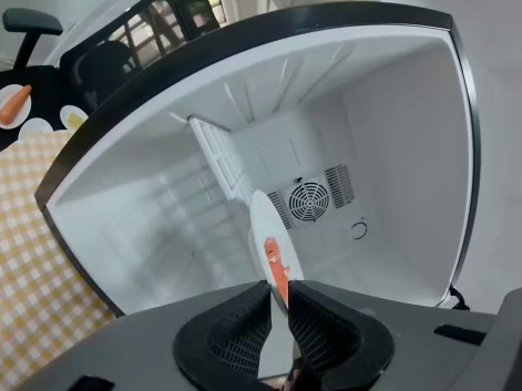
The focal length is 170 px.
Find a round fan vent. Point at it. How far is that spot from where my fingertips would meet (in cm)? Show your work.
Where the fingertips would meet: at (286, 275), depth ≈ 11.0 cm
Round fan vent: at (309, 199), depth ≈ 31.9 cm
Ahead = object depth - fingertip depth = 31.9 - 11.0 = 20.9 cm
Right of the fingertips ≈ 6.0 cm
Down from the fingertips ≈ -5.0 cm
Straight-line distance = sqrt(ahead^2 + right^2 + down^2) = sqrt(20.9^2 + 6.0^2 + (-5.0)^2) = 22.3 cm
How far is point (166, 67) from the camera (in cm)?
7.0
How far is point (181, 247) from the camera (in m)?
0.279
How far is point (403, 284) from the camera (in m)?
0.247
